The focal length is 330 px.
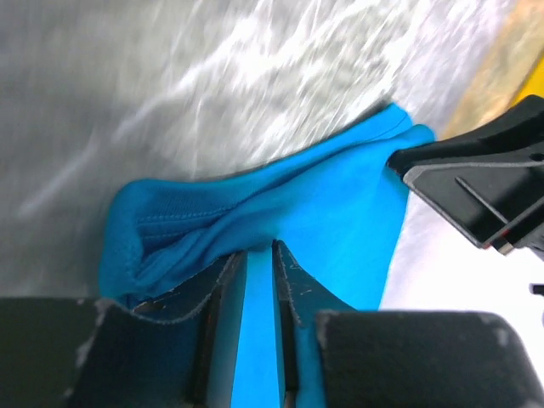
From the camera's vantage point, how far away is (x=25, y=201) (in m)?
0.08

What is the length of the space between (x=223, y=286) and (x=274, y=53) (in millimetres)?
79

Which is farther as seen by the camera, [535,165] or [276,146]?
[535,165]

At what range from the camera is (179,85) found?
0.09 meters

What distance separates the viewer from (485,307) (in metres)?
0.73

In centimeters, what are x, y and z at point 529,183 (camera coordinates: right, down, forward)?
(16.5, -1.5, 21.0)

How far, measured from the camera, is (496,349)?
31 millimetres

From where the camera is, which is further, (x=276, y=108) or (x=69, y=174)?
(x=276, y=108)

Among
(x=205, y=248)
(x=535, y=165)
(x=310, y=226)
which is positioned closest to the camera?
(x=205, y=248)

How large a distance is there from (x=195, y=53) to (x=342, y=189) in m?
0.11

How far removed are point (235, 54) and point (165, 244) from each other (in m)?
0.07

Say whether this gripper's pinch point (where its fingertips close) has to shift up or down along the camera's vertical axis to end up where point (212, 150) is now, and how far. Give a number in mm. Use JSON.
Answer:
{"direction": "up", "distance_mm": 37}

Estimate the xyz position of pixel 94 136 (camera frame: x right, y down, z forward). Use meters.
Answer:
(-0.045, -0.018, 0.084)

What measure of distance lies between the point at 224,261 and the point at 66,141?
2.30 inches

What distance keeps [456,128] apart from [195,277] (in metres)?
0.34

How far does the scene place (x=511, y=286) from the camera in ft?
2.28

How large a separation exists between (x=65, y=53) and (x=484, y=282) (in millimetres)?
855

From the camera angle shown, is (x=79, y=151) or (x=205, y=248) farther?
(x=205, y=248)

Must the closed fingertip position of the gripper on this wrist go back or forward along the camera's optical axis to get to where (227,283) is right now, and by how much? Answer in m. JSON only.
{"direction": "back", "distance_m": 0.057}

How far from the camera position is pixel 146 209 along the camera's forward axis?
10.6 cm

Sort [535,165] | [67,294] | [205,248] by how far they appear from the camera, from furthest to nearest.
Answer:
[535,165]
[205,248]
[67,294]

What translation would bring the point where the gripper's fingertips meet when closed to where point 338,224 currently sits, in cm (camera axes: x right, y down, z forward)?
(4.5, -0.7, 4.2)

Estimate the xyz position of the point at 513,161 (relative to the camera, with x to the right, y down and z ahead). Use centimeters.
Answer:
(14.7, -2.7, 19.8)

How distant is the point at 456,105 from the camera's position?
29.9cm

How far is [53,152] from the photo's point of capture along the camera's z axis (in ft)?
0.26

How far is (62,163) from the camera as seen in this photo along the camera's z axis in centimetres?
8.2

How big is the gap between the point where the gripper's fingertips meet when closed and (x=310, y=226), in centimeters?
3.5
